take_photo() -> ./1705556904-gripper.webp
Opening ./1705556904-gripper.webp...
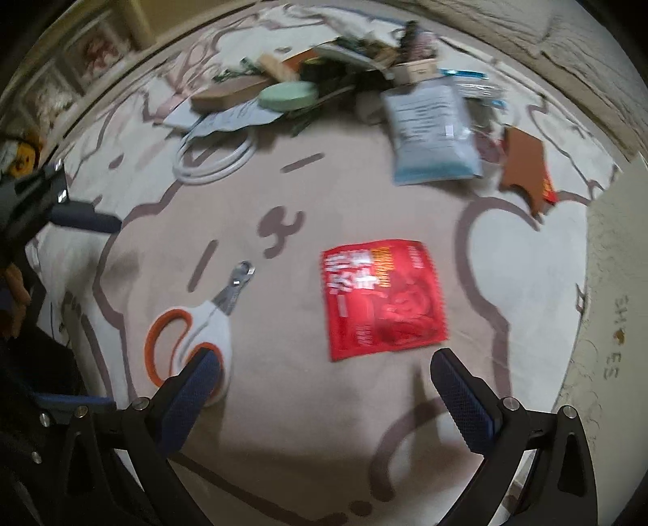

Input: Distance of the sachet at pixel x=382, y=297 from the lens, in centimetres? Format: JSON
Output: {"estimate_cm": 13.4}
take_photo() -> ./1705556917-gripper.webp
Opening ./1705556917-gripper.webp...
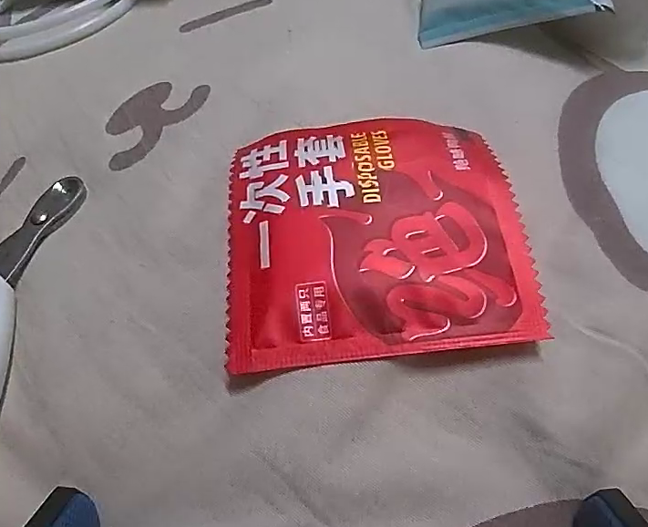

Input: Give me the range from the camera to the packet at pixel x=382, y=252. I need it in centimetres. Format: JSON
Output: {"estimate_cm": 12.5}
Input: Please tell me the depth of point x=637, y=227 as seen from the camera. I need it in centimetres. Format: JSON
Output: {"estimate_cm": 13.8}
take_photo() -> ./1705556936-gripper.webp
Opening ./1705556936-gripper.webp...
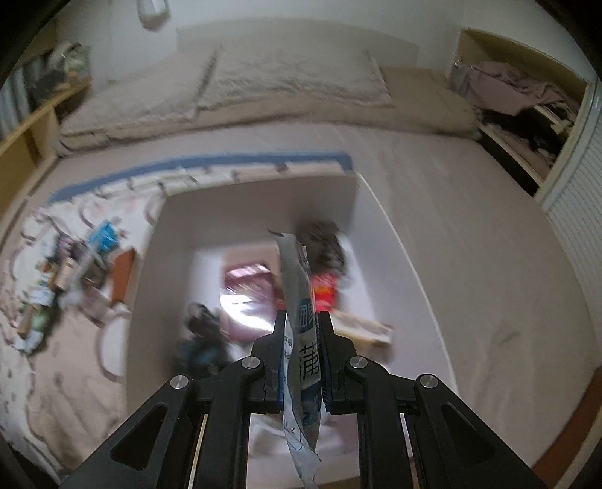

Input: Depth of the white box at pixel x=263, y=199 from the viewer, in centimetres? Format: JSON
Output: {"estimate_cm": 27.8}
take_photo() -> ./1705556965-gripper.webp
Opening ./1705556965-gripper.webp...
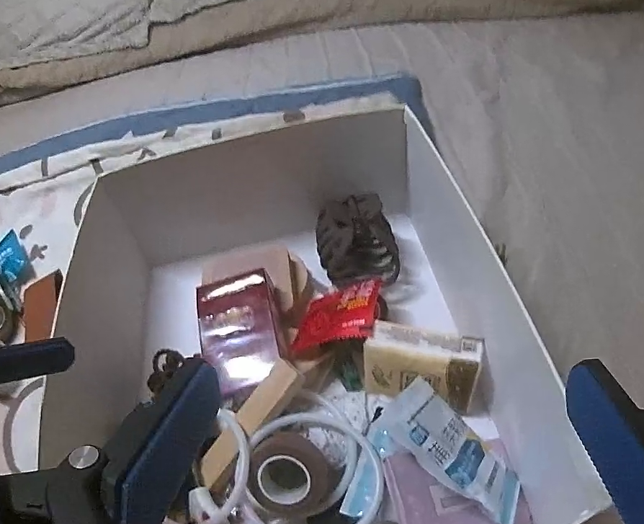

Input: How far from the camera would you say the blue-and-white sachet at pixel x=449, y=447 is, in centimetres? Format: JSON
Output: {"estimate_cm": 22.1}
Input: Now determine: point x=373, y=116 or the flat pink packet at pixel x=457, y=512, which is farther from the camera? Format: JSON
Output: {"estimate": "point x=373, y=116"}
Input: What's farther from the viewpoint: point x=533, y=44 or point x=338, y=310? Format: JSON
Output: {"estimate": "point x=533, y=44"}
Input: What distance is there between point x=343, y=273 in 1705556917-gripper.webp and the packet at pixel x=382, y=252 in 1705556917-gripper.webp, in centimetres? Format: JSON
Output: {"estimate_cm": 1.0}
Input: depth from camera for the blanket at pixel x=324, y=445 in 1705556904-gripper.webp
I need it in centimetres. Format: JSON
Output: {"estimate_cm": 11.5}
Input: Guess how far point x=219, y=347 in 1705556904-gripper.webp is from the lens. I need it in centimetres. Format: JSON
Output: {"estimate_cm": 13.6}
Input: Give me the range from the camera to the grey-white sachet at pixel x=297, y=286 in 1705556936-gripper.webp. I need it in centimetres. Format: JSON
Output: {"estimate_cm": 10.2}
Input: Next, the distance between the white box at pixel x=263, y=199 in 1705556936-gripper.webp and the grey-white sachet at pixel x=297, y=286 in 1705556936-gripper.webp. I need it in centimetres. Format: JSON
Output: {"estimate_cm": 20.0}
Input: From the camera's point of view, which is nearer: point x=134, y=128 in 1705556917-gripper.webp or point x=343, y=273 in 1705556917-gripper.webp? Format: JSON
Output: {"estimate": "point x=343, y=273 in 1705556917-gripper.webp"}
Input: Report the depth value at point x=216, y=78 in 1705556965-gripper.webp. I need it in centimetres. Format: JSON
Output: {"estimate_cm": 68.0}
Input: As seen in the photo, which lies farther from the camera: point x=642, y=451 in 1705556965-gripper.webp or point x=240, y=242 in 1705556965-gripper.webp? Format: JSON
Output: {"estimate": "point x=240, y=242 in 1705556965-gripper.webp"}
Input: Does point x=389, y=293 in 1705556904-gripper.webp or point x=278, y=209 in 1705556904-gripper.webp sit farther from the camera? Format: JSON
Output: {"estimate": "point x=278, y=209 in 1705556904-gripper.webp"}
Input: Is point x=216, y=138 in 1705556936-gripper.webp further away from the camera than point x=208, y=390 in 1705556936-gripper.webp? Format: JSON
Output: {"estimate": true}
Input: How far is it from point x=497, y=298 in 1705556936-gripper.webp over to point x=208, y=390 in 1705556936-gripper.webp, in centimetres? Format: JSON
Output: {"estimate_cm": 48.1}
